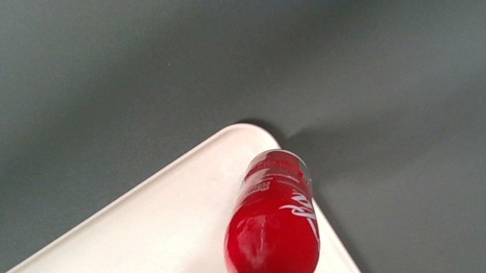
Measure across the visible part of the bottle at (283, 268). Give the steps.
True size ≈ 4.0 cm
Opposite edges: (227, 268), (315, 268)
Apparent size = 315 − 227 = 88 px
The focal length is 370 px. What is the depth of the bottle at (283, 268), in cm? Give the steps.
Depth = focal length × true size ÷ apparent size = 370 × 4.0 ÷ 88 = 16.8 cm
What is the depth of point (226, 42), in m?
0.305
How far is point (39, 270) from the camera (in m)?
0.359
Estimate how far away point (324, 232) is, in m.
0.342
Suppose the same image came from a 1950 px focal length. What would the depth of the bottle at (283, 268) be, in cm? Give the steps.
Depth = focal length × true size ÷ apparent size = 1950 × 4.0 ÷ 88 = 88.6 cm
